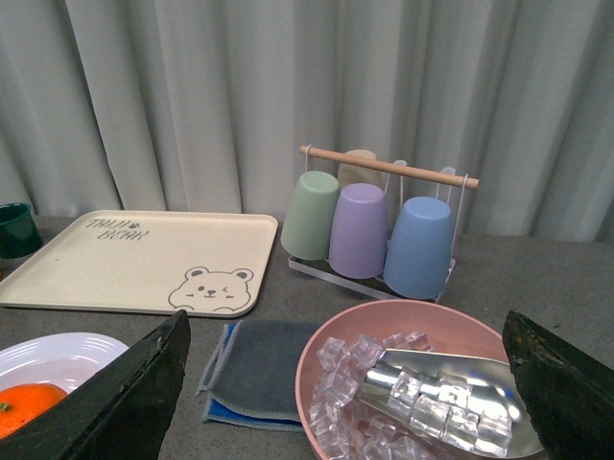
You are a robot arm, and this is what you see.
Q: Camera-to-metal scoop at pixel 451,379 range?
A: around 12.4 in
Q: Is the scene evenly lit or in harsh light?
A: evenly lit
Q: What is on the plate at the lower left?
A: a round orange fruit
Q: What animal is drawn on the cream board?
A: a bear
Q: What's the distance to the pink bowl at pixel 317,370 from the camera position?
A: around 13.3 in
